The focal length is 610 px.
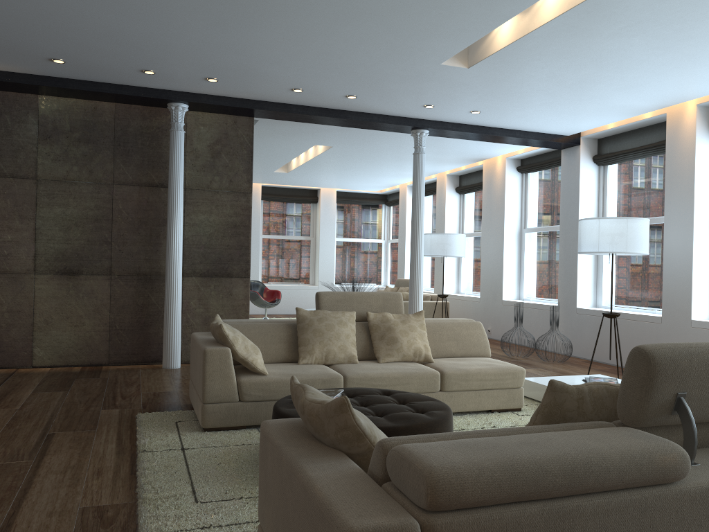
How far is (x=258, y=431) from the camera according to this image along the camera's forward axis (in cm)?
420

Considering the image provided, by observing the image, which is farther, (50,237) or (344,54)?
(50,237)

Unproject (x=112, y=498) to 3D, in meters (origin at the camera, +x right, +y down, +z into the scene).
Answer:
(-1.18, 1.13, 3.00)

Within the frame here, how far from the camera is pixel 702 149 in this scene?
6.67m

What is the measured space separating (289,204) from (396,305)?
9757 millimetres

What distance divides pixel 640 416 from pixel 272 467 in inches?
46.1

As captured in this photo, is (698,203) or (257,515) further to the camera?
(698,203)

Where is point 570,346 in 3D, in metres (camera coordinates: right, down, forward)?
(2.98, 1.10, 8.45)

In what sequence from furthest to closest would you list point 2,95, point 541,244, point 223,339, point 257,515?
point 541,244 > point 2,95 > point 223,339 > point 257,515

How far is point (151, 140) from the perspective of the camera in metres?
6.90

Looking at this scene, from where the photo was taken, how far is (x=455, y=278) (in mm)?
12055

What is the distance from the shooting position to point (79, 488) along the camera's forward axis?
313 cm

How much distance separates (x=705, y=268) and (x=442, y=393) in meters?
3.84

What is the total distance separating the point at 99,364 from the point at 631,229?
5794mm

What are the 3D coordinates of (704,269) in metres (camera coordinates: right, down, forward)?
(3.81, 0.03, 6.69)

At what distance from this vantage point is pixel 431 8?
14.2ft

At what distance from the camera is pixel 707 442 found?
205cm

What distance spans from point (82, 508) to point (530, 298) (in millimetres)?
8072

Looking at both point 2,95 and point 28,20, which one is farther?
point 2,95

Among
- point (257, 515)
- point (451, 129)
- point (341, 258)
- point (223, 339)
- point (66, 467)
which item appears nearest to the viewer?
point (257, 515)

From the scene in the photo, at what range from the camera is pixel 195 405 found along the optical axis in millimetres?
4472

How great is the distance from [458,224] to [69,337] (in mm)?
7641

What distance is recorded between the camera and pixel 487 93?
20.9 ft
